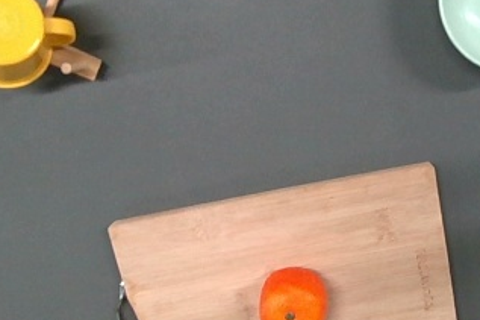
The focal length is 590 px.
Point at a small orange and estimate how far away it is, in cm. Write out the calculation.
Location: (294, 304)
Edges: (259, 305), (329, 305)
Size in pixels = 329 - 259 = 70 px
Physical size ≈ 6.6 cm
Depth = focal length * physical size / size in pixels = 590 * 6.6 / 70 = 55.6 cm
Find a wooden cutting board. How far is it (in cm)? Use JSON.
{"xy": [203, 294], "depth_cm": 60.3}
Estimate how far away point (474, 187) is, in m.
0.595
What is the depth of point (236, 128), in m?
0.579
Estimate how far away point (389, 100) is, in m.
0.574
